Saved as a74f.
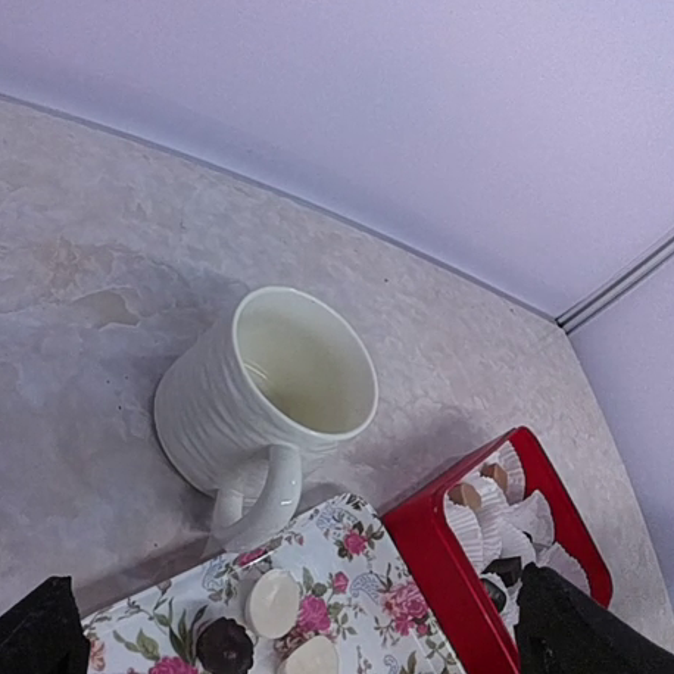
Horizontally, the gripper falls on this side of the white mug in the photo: right
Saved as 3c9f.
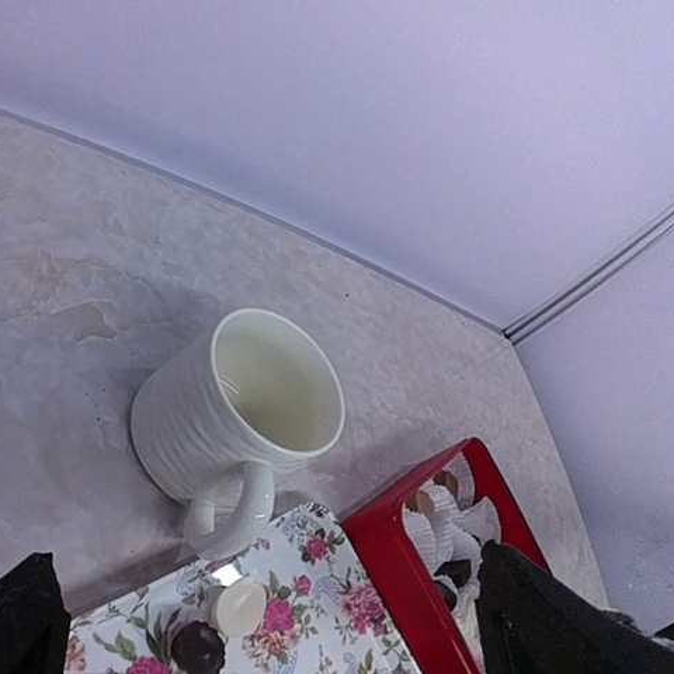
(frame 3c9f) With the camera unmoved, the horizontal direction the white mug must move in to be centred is right.
